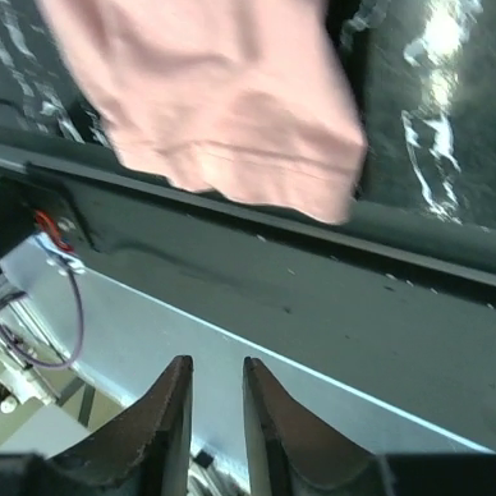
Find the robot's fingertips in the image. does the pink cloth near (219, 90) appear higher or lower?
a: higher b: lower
a
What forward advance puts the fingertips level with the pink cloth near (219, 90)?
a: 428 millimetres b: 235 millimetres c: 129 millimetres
c
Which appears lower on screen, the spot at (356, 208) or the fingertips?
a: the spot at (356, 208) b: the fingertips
b
